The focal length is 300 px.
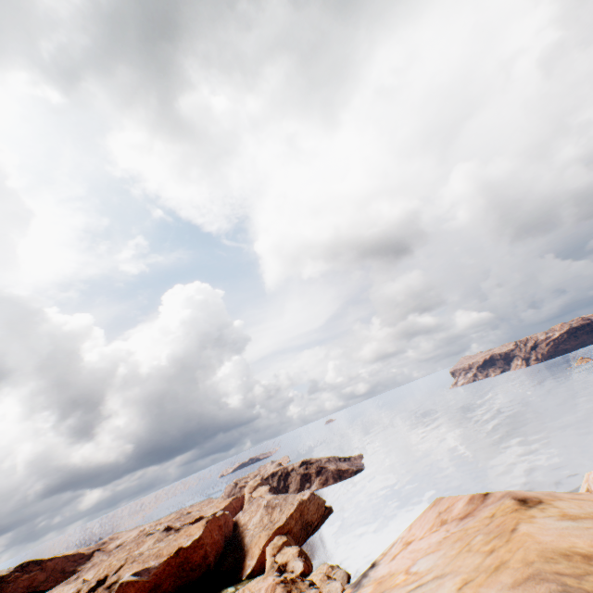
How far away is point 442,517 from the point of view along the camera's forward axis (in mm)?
6199

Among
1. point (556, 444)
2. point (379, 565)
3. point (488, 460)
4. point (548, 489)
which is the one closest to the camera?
point (379, 565)

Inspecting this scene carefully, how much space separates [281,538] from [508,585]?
74.4 metres

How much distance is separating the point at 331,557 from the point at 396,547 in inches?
2554

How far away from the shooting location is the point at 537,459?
6031cm

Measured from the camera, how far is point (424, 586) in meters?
3.60

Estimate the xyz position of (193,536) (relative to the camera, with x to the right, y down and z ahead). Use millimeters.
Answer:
(-21647, 50379, 62125)

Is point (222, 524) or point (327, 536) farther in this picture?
point (222, 524)

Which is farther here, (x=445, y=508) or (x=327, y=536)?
(x=327, y=536)

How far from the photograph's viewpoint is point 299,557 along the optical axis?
53.3 m

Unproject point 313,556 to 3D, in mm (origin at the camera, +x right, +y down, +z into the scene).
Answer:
(3364, 51005, 58188)

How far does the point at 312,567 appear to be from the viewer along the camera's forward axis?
178ft

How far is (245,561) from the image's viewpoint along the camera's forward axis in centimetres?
6084

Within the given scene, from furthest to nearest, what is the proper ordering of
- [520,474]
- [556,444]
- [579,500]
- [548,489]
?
[556,444] > [520,474] > [548,489] > [579,500]

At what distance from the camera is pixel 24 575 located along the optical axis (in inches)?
2822

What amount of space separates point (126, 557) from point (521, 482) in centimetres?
7852

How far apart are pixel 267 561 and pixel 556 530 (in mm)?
69110

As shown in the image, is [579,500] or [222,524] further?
[222,524]

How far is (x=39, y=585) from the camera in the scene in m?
71.9

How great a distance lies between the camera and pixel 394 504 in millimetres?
66312

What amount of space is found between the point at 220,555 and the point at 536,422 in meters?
86.8

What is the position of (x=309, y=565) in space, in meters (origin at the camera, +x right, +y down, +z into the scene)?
(2.21, 47.63, 52.47)

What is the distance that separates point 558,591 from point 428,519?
551 centimetres
